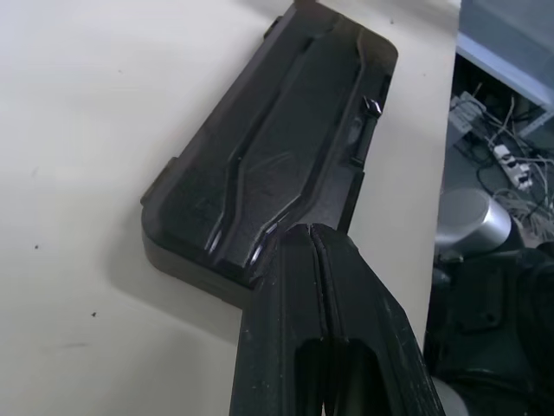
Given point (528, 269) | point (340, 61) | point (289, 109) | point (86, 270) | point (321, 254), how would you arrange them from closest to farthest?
point (321, 254) → point (86, 270) → point (289, 109) → point (340, 61) → point (528, 269)

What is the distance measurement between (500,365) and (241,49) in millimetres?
303

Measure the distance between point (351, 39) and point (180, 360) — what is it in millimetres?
214

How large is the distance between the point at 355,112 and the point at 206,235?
0.376 ft

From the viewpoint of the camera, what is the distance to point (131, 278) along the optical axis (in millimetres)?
138

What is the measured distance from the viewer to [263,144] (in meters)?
0.16

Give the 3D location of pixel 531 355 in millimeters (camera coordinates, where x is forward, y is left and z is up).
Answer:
(253, -190, -109)

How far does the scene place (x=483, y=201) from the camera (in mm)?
389

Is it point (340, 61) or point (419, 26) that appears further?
point (419, 26)

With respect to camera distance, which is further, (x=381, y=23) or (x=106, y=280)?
(x=381, y=23)

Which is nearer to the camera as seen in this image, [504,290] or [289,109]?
[289,109]

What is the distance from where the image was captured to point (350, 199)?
6.44 inches

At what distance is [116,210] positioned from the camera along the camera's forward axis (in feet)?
0.49

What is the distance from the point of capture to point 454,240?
0.39m

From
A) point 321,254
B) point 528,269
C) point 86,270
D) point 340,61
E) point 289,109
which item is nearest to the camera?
point 321,254

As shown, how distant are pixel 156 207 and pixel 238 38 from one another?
152 millimetres

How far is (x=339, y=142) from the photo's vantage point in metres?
0.18

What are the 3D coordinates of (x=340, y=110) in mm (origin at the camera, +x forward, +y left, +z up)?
(190, -35, 55)

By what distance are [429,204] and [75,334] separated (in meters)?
0.20

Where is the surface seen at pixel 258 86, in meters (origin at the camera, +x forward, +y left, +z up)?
(0.181, 0.010, 0.065)

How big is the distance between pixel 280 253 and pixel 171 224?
0.226 feet

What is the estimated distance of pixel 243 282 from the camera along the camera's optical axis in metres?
0.13

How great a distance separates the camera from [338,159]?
0.566 ft
